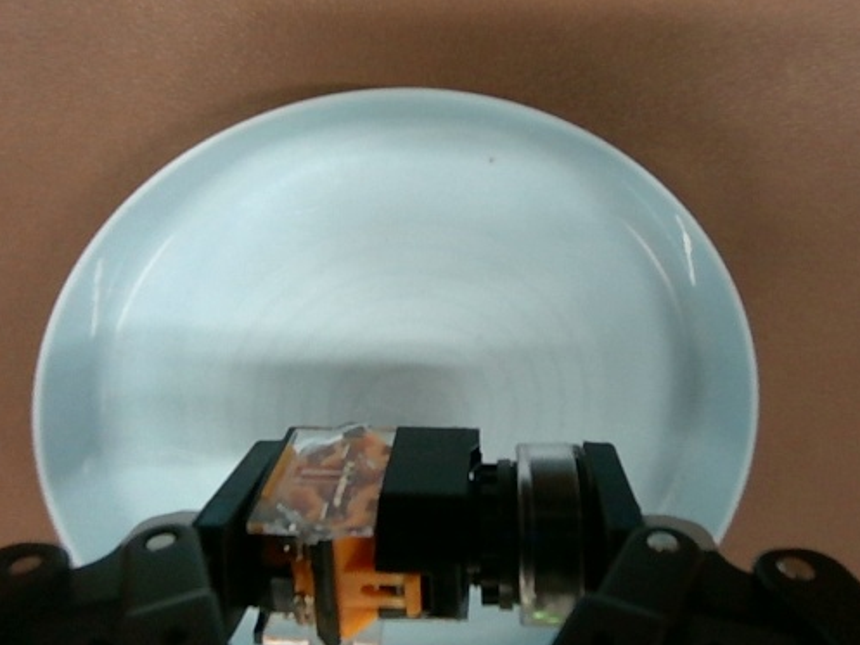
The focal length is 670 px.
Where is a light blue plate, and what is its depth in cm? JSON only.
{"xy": [402, 267], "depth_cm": 17.6}
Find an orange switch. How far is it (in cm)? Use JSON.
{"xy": [340, 488], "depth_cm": 13.1}
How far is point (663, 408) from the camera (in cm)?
19.1
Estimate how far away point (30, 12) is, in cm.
15.6
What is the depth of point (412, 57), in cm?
16.6
